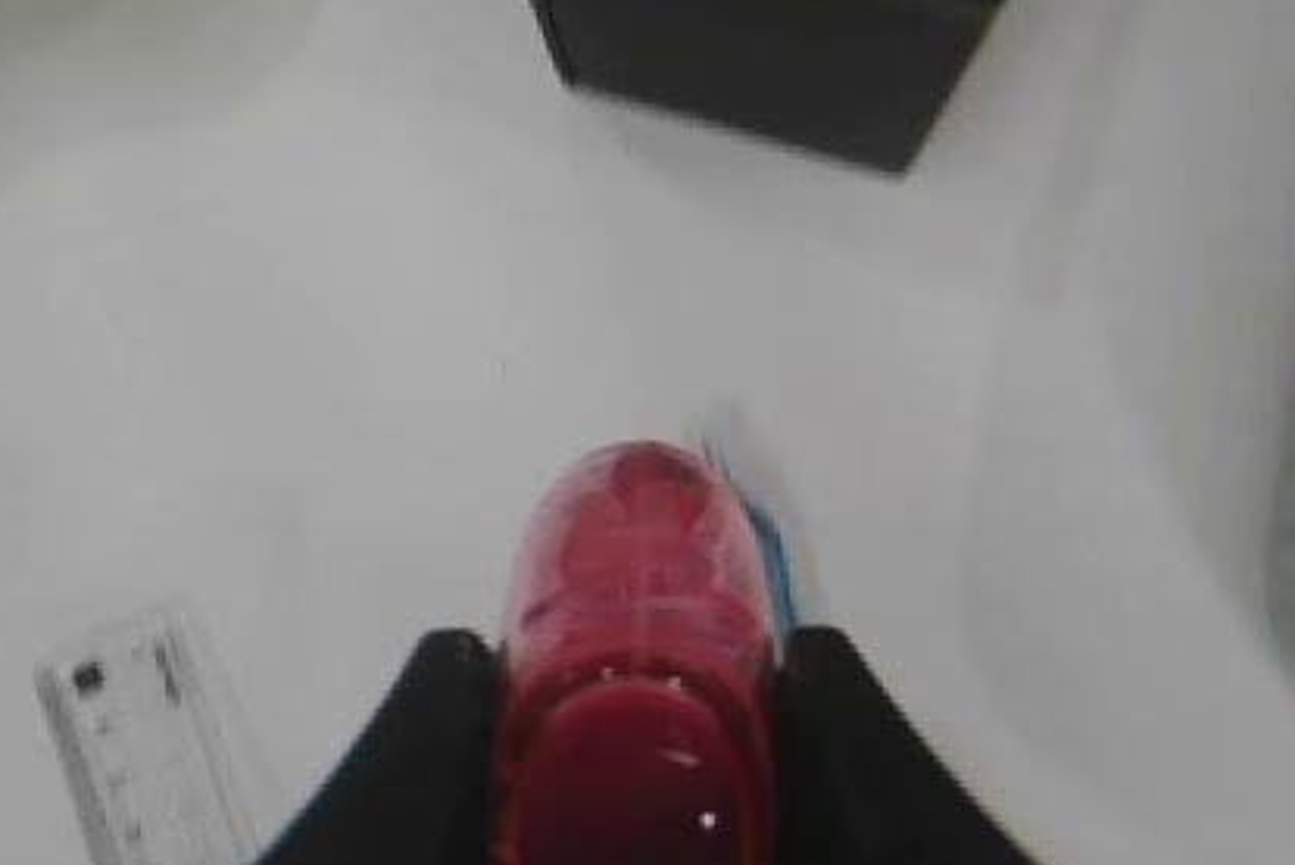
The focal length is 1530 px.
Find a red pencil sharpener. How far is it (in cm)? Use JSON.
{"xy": [631, 757], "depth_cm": 10.2}
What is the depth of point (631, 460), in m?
0.130
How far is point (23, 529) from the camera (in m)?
0.306
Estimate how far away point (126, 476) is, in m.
0.306
